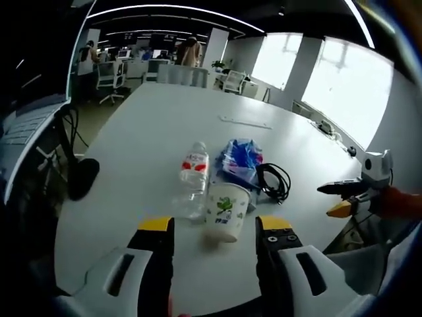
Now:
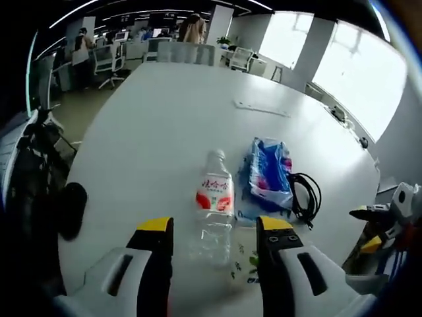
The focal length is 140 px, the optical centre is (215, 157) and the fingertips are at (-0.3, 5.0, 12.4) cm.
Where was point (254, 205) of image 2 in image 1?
[226, 180]
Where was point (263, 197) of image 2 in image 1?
[233, 174]
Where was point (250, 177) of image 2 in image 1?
[223, 160]
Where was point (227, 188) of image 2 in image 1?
[203, 159]
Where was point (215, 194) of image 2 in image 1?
[194, 162]
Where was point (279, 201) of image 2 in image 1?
[247, 178]
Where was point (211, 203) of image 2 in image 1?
[191, 166]
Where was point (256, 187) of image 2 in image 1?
[227, 165]
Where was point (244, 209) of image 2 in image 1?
[217, 180]
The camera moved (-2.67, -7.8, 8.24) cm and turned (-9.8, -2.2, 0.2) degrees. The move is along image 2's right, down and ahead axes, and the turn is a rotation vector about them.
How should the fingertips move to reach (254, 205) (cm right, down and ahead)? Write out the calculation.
In image 1: (226, 180)
Lens distortion: small
Without the rotation = (226, 180) rotated by (9.8, 2.2, -0.2) degrees = (231, 156)
Disparity in y = 156 − 205 = -49 px
Pixels from centre = 156 − 157 = -1 px
Depth = (focal length × move down − pixels from centre × move ahead) ÷ disparity = (140 × (-7.8) − (-1) × 8.24) ÷ (-49) = (-1092 − (-8.24)) ÷ (-49) = -1083.76 ÷ (-49) = 22.1 cm
Right of the camera ≈ 6.6 cm
Down from the camera ≈ 8.0 cm
Offset = (right, down, depth) − fingertips = (6.6, 8.0, 22.1) − (-0.3, 5.0, 12.4) = (6.9, 3.0, 9.7) cm
Is that point where the fingertips would close? no
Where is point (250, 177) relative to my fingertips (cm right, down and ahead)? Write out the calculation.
In image 1: (223, 160)
Lens distortion: small
Without the rotation = (223, 160) rotated by (9.8, 2.2, -0.2) degrees = (229, 136)
Disparity in y = 136 − 177 = -41 px
Pixels from centre = 136 − 157 = -21 px
Depth = (focal length × move down − pixels from centre × move ahead) ÷ disparity = (140 × (-7.8) − (-21) × 8.24) ÷ (-41) = (-1092 − (-173.04)) ÷ (-41) = -918.96 ÷ (-41) = 22.4 cm
Right of the camera ≈ 5.8 cm
Down from the camera ≈ 3.2 cm
Offset = (right, down, depth) − fingertips = (5.8, 3.2, 22.4) − (-0.3, 5.0, 12.4) = (6.1, -1.8, 10.0) cm
Is that point where the fingertips would close? no
